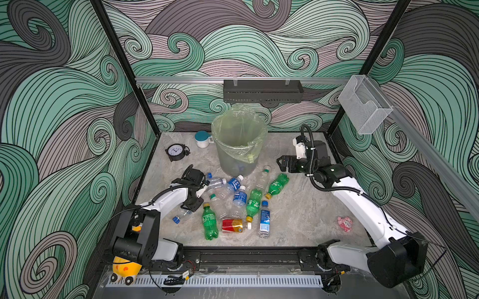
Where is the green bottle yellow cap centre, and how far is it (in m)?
(253, 203), 0.851 m
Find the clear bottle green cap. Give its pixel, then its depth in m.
(261, 182), 1.004 m
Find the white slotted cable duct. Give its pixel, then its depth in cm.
(198, 281), 71.2 cm
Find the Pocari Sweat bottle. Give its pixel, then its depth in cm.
(240, 198), 87.3 cm
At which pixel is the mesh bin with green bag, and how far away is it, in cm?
(236, 130), 100.7 cm
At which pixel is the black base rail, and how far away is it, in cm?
(192, 261), 74.4 cm
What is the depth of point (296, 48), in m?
0.87
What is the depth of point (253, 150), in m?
0.82
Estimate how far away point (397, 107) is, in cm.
75.0
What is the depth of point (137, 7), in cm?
73.7
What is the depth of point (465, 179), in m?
0.54
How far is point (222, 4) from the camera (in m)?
0.73
